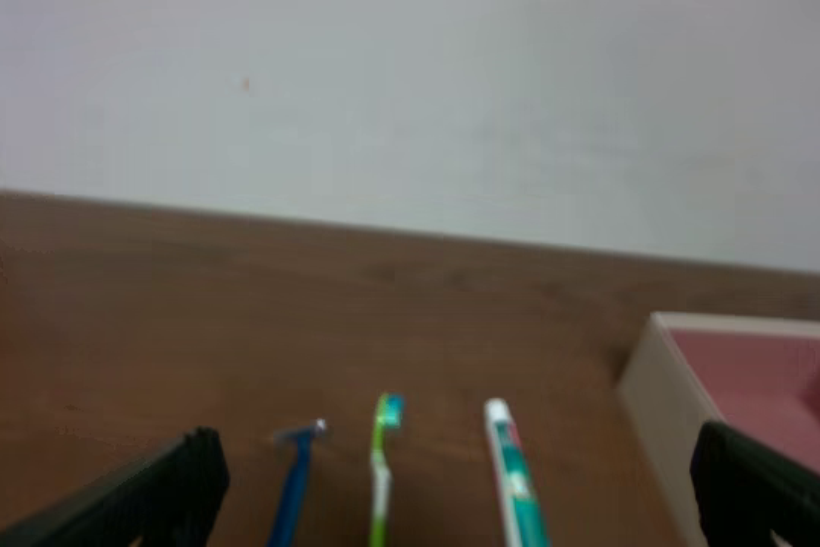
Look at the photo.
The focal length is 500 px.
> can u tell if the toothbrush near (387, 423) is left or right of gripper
left
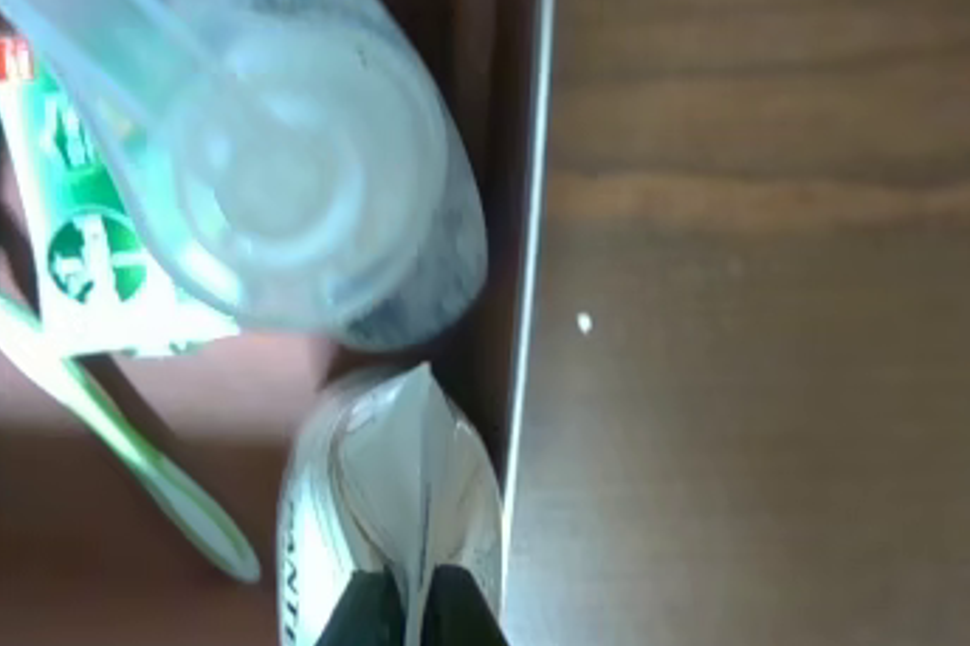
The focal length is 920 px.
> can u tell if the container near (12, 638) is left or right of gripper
left
